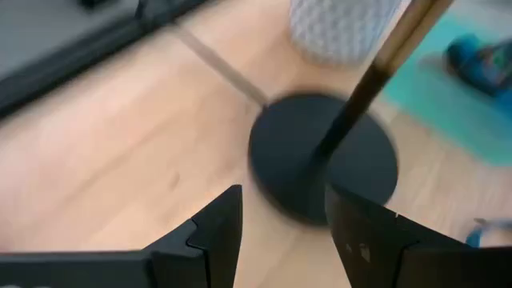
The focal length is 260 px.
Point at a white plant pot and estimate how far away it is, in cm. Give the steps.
Position in the image: (337, 26)
Endpoints: (291, 32), (382, 32)
Apparent size = 382 − 291 = 91 px
Physical size ≈ 11.2 cm
Distance from the camera = focal length × physical size / apparent size = 260 × 11.2 / 91 = 32.0 cm
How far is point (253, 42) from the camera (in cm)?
33.8
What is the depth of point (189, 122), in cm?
27.8
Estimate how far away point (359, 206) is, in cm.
8.1
